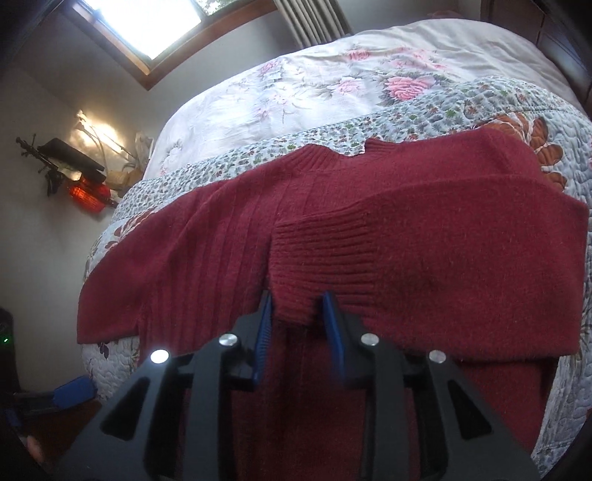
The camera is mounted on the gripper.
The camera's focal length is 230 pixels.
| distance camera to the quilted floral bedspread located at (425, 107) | 10 inches. |
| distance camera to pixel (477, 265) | 4 inches. |
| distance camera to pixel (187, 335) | 7 inches. |
